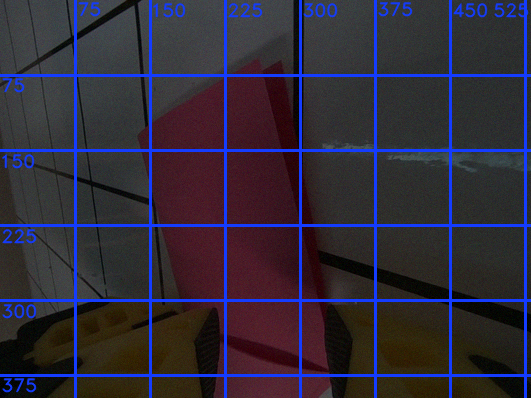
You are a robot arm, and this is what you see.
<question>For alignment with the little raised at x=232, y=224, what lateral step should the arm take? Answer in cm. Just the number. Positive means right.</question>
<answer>-1.5</answer>
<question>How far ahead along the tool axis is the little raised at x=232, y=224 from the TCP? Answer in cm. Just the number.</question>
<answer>4.4</answer>
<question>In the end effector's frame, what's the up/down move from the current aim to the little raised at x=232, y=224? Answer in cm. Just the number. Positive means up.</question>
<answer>+0.7</answer>
